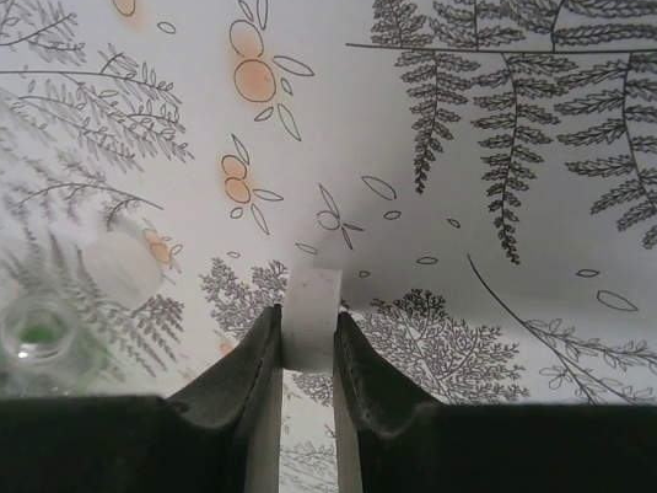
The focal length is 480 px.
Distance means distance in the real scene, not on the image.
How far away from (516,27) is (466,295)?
0.218 feet

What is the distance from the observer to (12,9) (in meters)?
0.150

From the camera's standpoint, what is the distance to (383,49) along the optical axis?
0.102 m

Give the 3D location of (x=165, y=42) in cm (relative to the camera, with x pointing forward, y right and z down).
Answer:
(12.9, -4.4, -5.5)

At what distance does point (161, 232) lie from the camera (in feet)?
0.599

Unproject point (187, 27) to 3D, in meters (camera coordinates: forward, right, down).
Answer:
(0.122, -0.036, -0.055)

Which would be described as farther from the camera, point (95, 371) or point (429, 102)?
point (95, 371)

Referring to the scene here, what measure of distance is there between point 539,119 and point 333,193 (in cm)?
5.4

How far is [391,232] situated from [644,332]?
63mm

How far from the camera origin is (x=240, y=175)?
14.4 cm

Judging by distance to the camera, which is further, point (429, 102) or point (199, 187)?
point (199, 187)

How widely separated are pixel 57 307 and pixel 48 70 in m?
0.118

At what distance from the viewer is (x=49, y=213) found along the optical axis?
0.218 m

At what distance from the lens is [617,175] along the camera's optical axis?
0.094 metres

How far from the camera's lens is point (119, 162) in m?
0.169

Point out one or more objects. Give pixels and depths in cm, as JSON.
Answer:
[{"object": "small white bottle cap", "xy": [313, 319], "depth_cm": 13.3}]

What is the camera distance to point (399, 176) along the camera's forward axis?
0.387 ft
